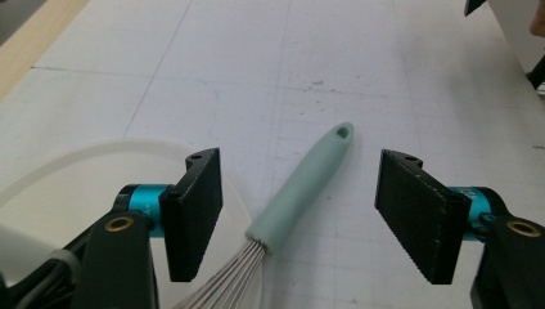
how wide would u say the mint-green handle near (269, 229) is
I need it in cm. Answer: approx. 2.4 centimeters
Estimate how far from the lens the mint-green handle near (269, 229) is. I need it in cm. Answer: approx. 17.5 centimeters
